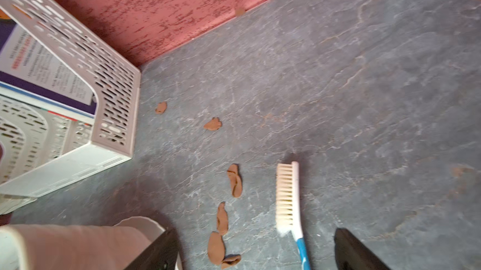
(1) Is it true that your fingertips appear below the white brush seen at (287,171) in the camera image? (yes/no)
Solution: Yes.
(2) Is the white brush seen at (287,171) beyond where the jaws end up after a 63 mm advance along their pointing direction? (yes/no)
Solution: Yes
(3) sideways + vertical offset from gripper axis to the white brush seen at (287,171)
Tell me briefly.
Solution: Move the gripper 1.8 in right and 2.6 in down.
